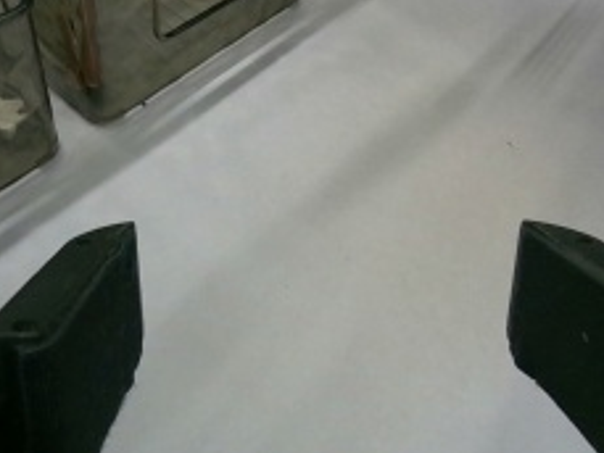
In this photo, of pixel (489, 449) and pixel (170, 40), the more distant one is pixel (170, 40).
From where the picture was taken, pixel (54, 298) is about 73 mm away.
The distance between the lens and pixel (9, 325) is 67 mm.
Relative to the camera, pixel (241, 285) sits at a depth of 225 mm.
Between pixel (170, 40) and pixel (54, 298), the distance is 200 mm.
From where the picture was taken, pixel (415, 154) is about 279 mm away.
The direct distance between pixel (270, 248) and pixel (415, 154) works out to 92 mm.
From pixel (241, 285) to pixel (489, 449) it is 109 mm.
